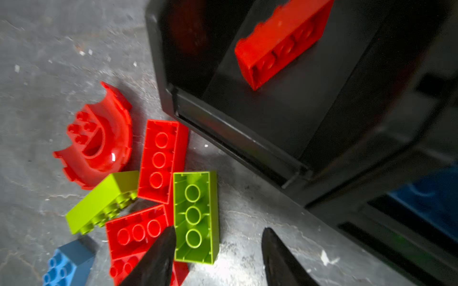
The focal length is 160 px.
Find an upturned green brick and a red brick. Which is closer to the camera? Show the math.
Upturned green brick: pixel (196, 215), depth ~ 12.8 cm
Red brick: pixel (279, 42), depth ~ 10.6 cm
Compare the depths: 10.6 < 12.8
Answer: red brick
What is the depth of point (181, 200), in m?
0.131
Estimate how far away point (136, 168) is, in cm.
16.7
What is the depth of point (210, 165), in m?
0.146
